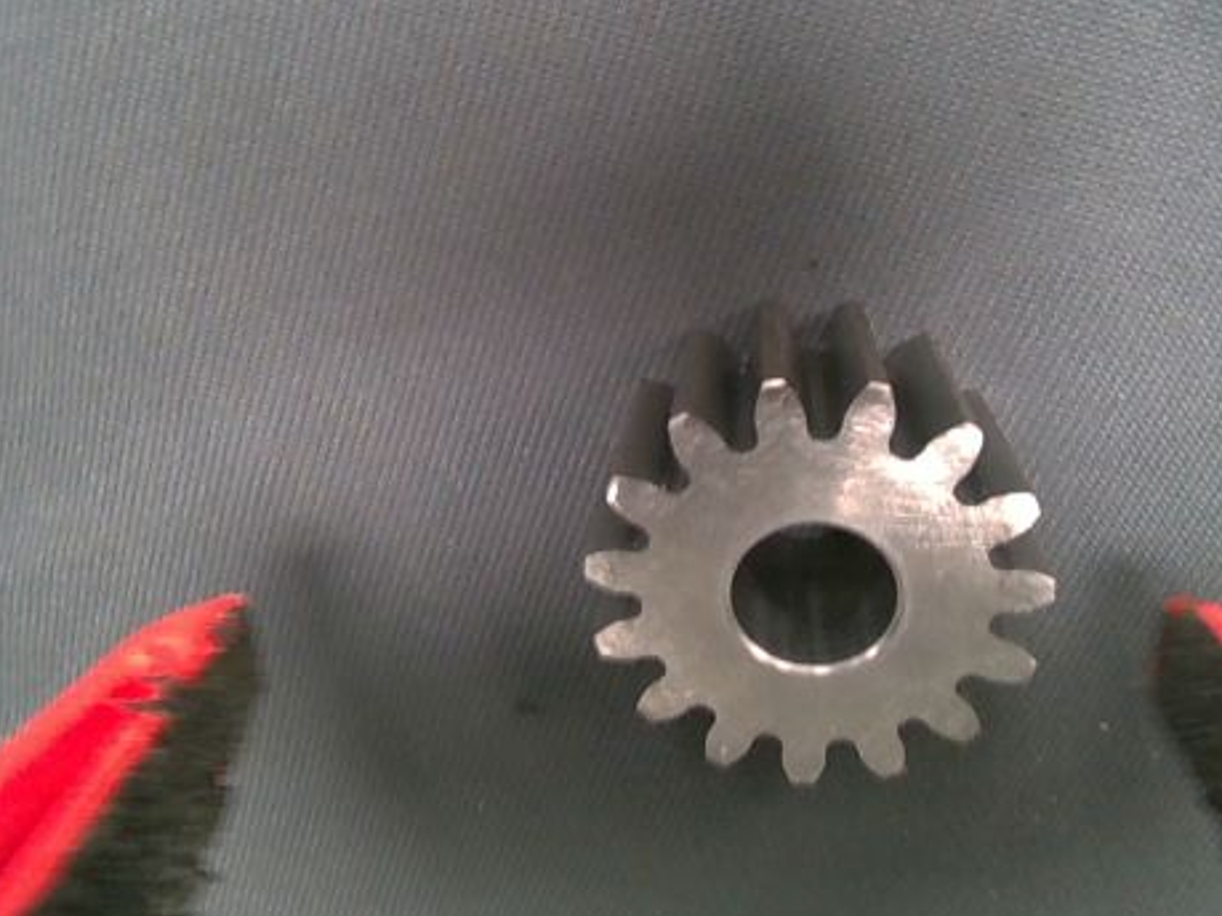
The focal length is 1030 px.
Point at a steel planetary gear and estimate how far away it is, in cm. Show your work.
Position in the image: (784, 523)
Edges: (610, 484), (1038, 607)
Apparent size = sqrt((1038 - 610)**2 + (607 - 484)**2) = 445 px
True size ~ 3.8 cm
Distance = focal length * true size / apparent size = 1030 * 3.8 / 445 = 8.8 cm
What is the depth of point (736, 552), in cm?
8.9
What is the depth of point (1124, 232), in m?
0.10
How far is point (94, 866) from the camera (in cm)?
6.9
